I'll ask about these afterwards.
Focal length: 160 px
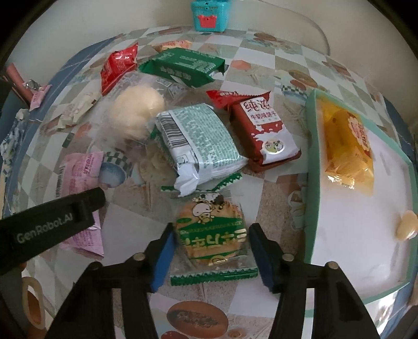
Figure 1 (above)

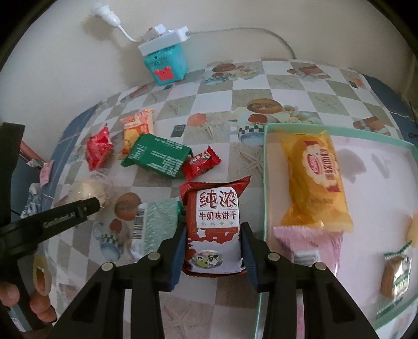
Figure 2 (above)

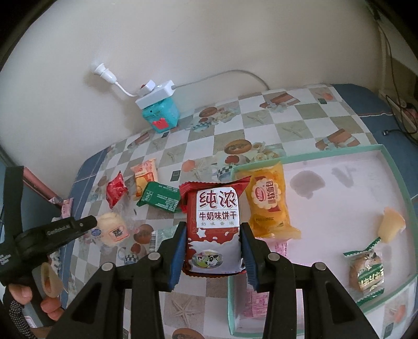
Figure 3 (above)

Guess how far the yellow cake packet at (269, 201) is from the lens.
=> ~7 inches
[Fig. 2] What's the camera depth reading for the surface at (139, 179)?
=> ~8 inches
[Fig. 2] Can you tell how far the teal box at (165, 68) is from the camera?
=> ~11 inches
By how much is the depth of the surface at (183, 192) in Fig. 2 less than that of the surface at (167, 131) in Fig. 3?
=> 12 inches
